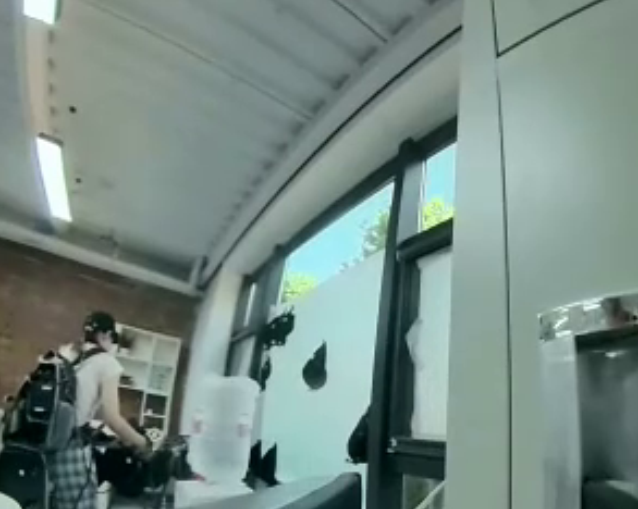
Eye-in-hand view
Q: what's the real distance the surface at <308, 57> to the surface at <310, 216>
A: The distance of the surface at <308, 57> from the surface at <310, 216> is about 1.09 meters.
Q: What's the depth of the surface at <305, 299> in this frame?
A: Relative to the camera, the surface at <305, 299> sits at a depth of 2.26 meters.
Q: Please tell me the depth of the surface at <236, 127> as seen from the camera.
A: The camera sees the surface at <236, 127> at a depth of 2.33 meters.
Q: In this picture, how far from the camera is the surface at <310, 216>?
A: The camera is separated from the surface at <310, 216> by 2.55 meters.
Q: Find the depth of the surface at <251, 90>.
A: The range from the camera to the surface at <251, 90> is 2.05 meters.
